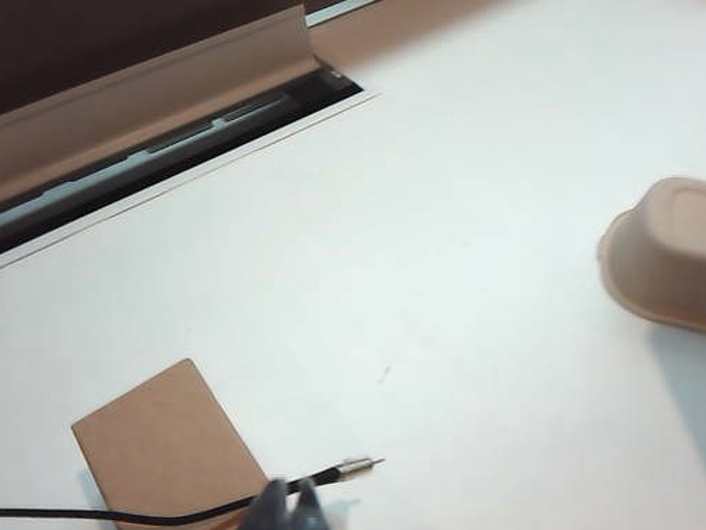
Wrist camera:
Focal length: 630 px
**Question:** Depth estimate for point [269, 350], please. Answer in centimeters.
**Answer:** 42.7 centimeters

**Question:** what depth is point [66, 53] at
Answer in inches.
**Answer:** 22.1 inches

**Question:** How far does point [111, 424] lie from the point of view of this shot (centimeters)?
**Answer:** 32.3 centimeters

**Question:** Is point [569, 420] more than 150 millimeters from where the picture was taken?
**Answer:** yep

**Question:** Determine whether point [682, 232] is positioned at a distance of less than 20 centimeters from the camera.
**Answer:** nope

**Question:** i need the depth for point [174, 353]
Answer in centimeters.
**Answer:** 42.9 centimeters

